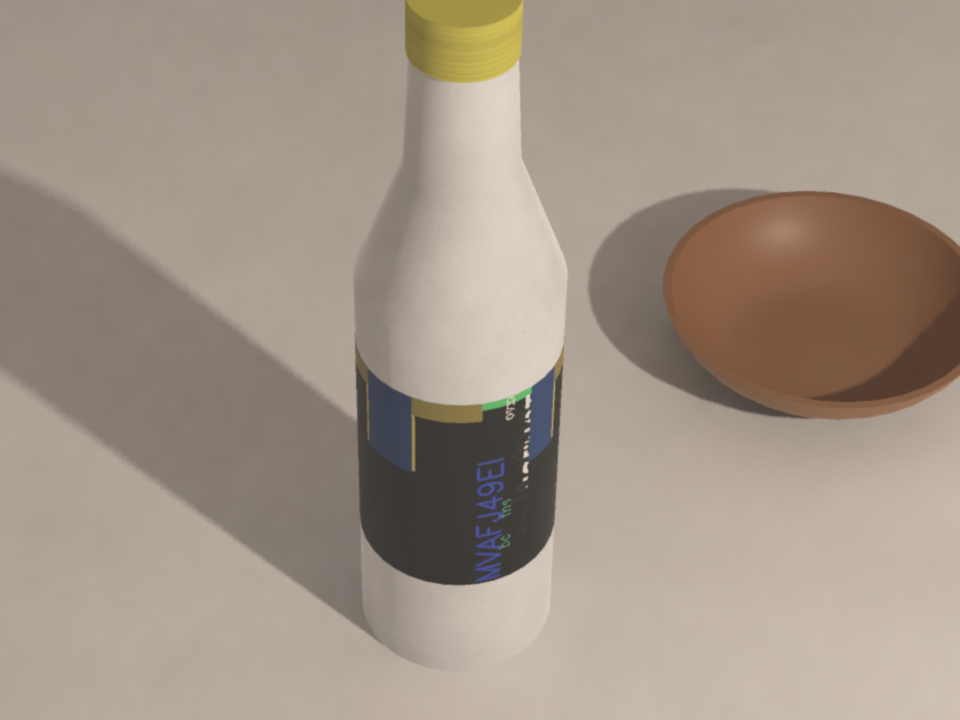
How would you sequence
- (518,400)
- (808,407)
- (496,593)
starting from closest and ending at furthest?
(518,400) < (496,593) < (808,407)

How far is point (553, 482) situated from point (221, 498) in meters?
0.135

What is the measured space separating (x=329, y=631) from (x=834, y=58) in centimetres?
36.7

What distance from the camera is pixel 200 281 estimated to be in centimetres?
86.1

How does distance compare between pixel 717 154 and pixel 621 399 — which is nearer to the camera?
pixel 621 399

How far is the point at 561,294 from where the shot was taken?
64.9cm

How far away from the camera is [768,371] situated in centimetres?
82.5

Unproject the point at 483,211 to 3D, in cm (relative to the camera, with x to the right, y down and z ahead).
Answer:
(0.1, -3.9, 62.1)

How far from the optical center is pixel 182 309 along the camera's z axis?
850 millimetres

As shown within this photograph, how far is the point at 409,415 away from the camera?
658 millimetres

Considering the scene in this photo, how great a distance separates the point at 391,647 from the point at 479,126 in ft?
0.656

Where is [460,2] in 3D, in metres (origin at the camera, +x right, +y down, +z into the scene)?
(-0.005, -0.090, 0.590)

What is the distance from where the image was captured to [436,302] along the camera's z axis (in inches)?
24.84

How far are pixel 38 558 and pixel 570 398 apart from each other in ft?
0.627

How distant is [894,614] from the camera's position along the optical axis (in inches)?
29.48

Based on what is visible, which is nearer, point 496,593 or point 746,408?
point 496,593

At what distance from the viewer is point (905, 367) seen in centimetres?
82.6
